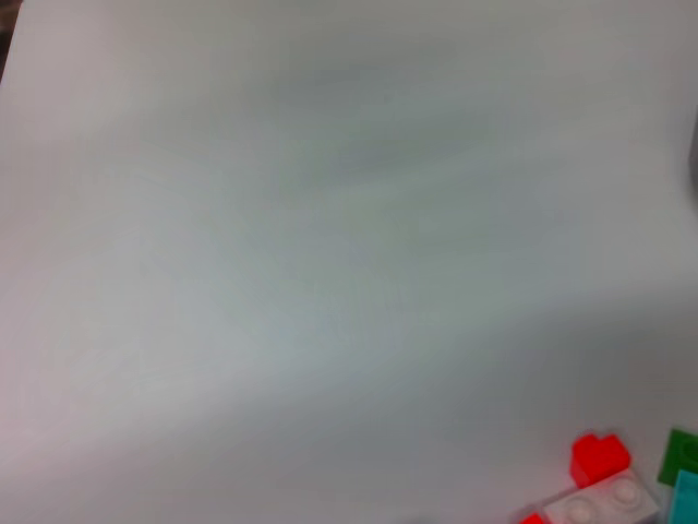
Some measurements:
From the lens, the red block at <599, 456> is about 214 millimetres away.
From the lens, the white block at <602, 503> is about 211 millimetres away.
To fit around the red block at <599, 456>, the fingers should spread 19 millimetres.
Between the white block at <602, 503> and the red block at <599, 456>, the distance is 14 millimetres.
